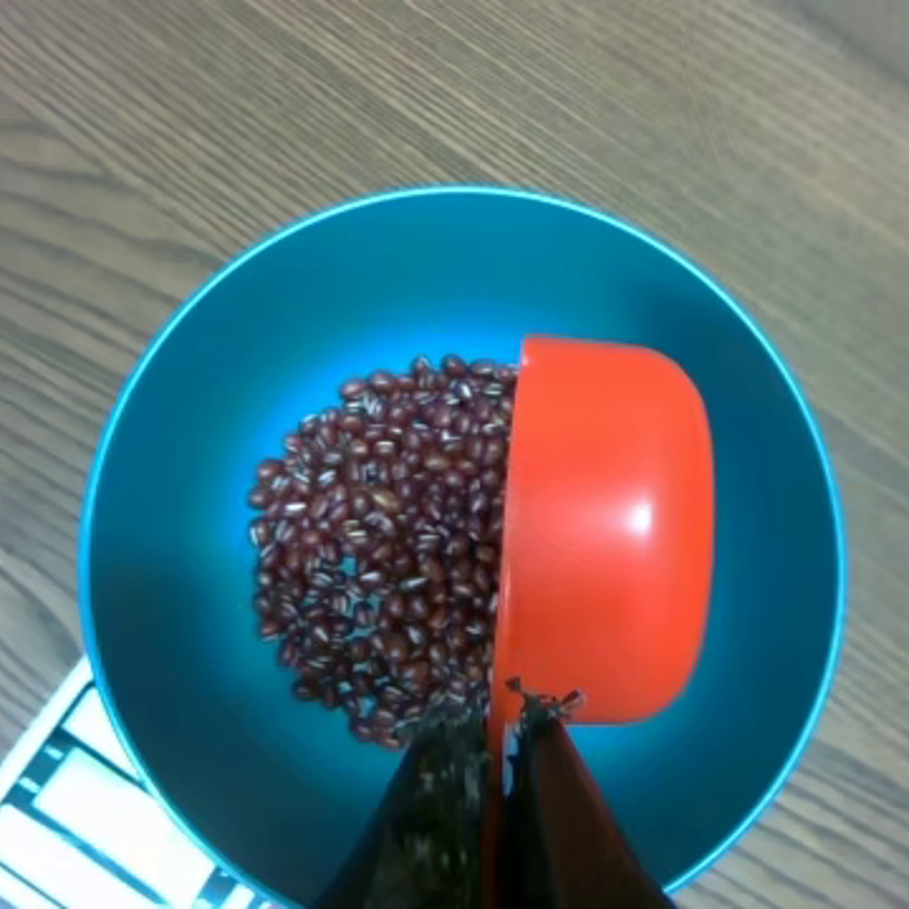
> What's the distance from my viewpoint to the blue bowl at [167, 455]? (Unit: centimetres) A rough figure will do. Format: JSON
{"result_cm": 19}
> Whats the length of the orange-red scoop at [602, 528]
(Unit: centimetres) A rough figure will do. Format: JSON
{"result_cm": 6}
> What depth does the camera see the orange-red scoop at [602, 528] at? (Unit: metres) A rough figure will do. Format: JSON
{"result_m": 0.11}
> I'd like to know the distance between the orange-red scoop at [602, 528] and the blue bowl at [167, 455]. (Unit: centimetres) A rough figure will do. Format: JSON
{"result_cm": 12}
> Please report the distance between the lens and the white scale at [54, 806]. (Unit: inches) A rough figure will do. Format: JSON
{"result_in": 9}
